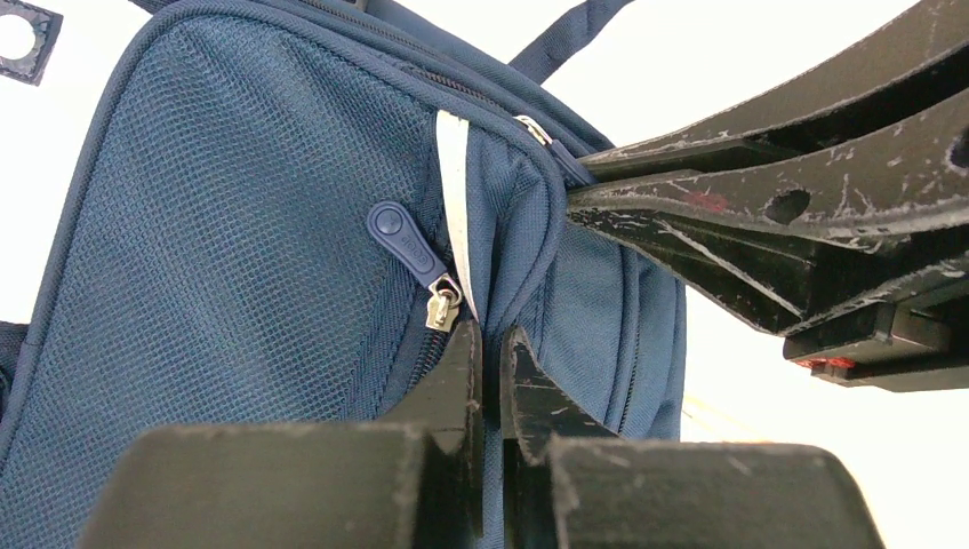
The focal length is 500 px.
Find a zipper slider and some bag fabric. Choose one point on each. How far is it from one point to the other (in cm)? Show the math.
Zipper slider: at (576, 172), depth ~ 15.2 cm
Bag fabric: at (230, 311), depth ~ 15.7 cm
Offset across the image ~ 11.8 cm
Depth offset = 15.7 - 15.2 = 0.5 cm
Total distance = sqrt(offset across the image**2 + depth offset**2) = sqrt(11.8**2 + 0.5**2) = 11.8 cm
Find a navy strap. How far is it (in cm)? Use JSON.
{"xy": [567, 37], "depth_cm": 29.2}
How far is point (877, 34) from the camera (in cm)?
9.7
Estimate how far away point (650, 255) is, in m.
0.162
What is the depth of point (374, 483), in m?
0.031
